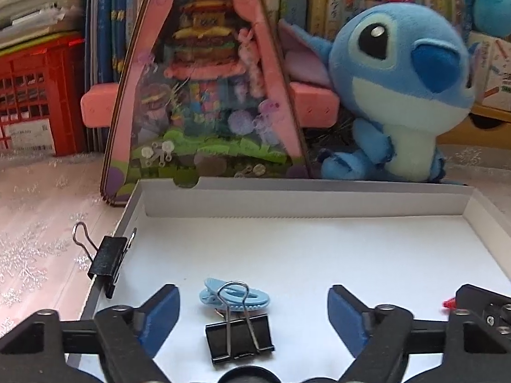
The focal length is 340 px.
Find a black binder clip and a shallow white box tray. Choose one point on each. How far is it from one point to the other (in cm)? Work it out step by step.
Black binder clip: at (244, 336), depth ≈ 16.9 cm
Shallow white box tray: at (404, 245), depth ≈ 25.6 cm
Difference in the image plane ≈ 13.1 cm
Depth difference = 25.6 − 16.9 = 8.7 cm
Distance = √(difference in the image plane² + depth difference²) = √(13.1² + 8.7²) = 15.7 cm
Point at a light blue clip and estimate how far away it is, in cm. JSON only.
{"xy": [221, 295], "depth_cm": 18.0}
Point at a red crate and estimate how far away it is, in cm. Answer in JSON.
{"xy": [22, 89], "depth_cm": 30.0}
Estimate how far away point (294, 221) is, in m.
0.274
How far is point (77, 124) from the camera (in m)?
0.336
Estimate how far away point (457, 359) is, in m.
0.063
